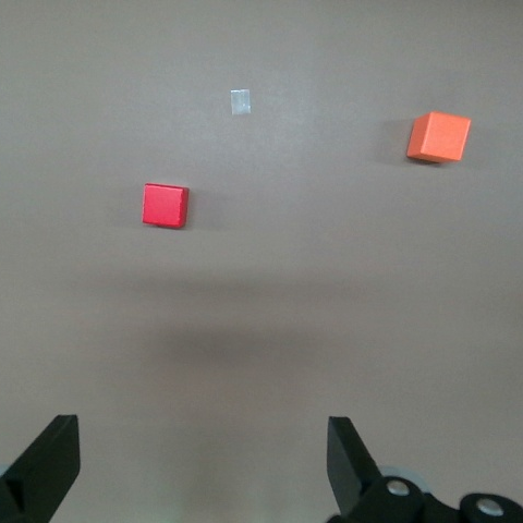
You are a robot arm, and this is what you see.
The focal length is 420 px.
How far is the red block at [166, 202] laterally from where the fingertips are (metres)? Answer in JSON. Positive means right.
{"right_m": -0.069}
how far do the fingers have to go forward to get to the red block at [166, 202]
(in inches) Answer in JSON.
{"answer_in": 14.2}
